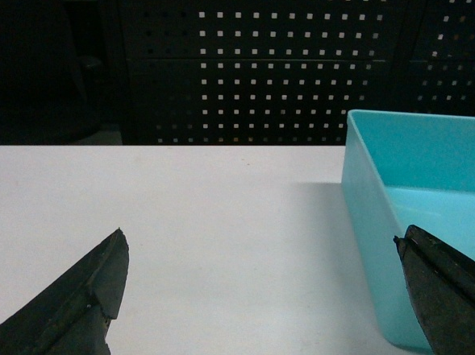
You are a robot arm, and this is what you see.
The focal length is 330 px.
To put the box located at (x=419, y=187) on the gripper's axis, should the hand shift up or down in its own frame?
down

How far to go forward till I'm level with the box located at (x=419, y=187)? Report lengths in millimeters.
288 millimeters

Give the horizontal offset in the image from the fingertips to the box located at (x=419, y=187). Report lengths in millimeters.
right: 239 millimeters

